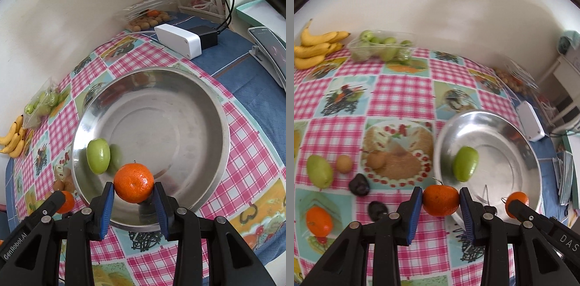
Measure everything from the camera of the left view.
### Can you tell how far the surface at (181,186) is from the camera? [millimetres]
155 mm

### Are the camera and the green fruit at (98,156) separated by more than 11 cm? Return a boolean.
true

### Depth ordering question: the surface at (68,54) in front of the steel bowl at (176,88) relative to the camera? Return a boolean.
false

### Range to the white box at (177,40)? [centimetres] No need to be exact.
19 cm

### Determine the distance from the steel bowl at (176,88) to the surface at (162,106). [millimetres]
37 mm

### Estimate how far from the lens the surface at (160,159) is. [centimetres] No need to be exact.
18 cm

